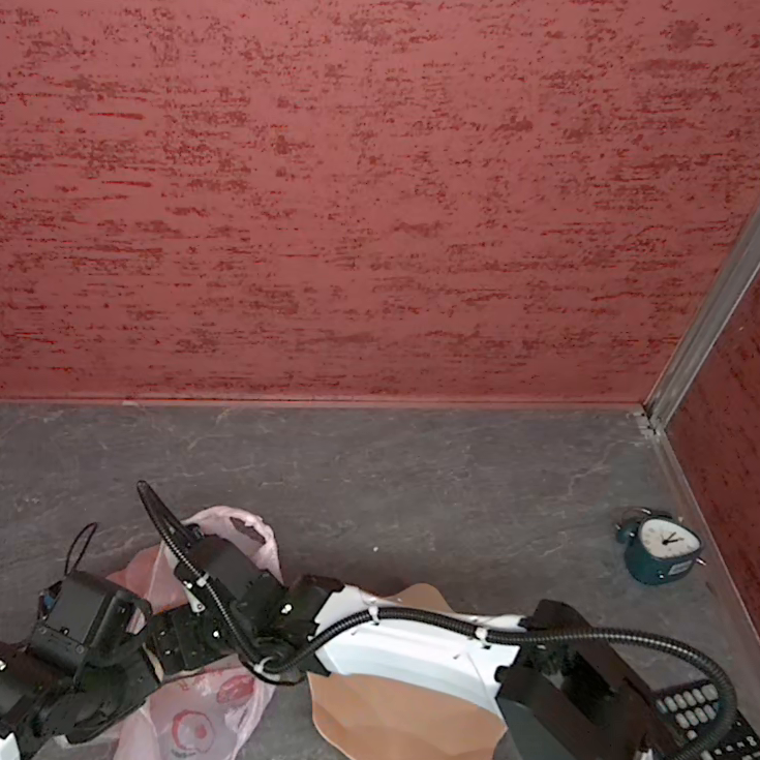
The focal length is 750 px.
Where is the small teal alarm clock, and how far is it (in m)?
(661, 548), 1.018 m
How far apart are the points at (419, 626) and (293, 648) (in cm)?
12.6
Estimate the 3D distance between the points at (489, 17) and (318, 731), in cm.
80.4
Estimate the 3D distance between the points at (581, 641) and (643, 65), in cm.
70.3
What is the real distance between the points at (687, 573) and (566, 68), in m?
0.661
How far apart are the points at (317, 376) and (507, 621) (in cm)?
74.4
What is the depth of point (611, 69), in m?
0.860
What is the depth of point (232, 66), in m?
0.848
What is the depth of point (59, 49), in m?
0.843
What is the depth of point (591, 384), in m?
1.248
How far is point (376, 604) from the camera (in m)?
0.622
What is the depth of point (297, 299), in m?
1.105
